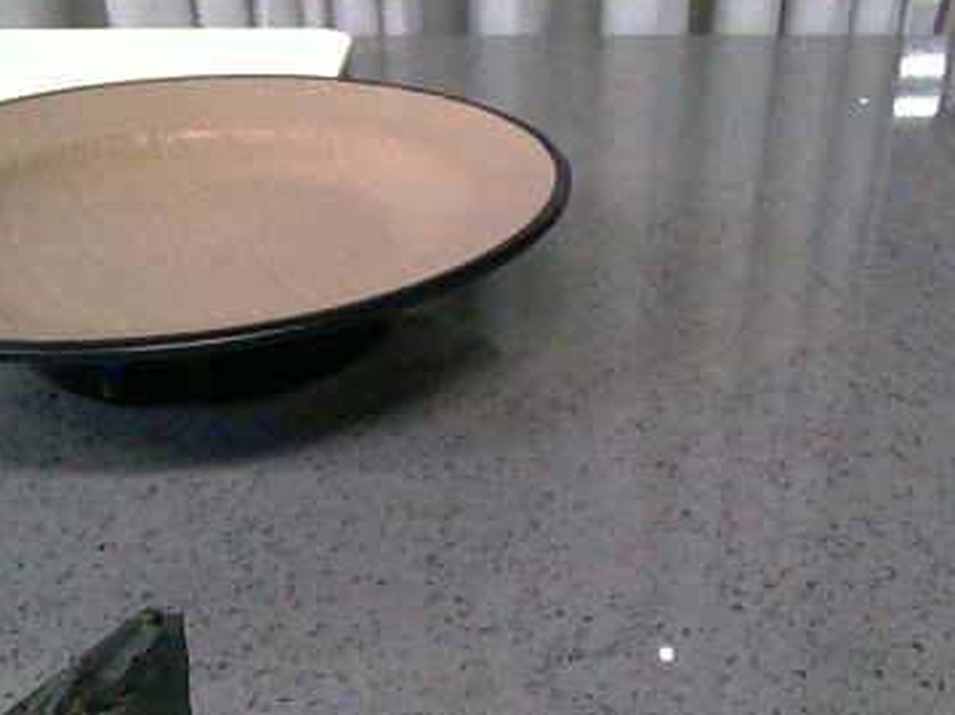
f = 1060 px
[INFO] the plate near (x=155, y=219) horizontal offset from tool tip (inches; positive means right): -5.2
[INFO] fingertip plane to the plate near (x=155, y=219) (inches): 10.7
